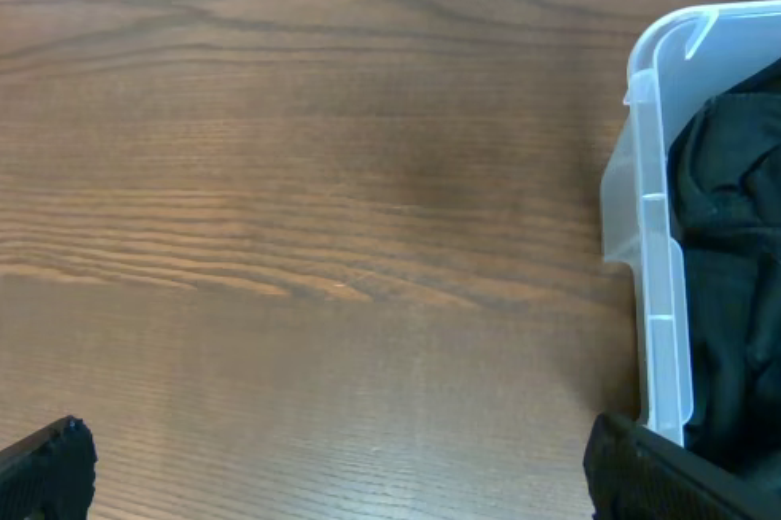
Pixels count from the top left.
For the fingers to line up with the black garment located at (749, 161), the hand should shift 210 mm to the right.
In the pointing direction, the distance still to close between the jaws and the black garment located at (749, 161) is 180 mm.
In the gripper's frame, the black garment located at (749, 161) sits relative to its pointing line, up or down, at 4 mm up.
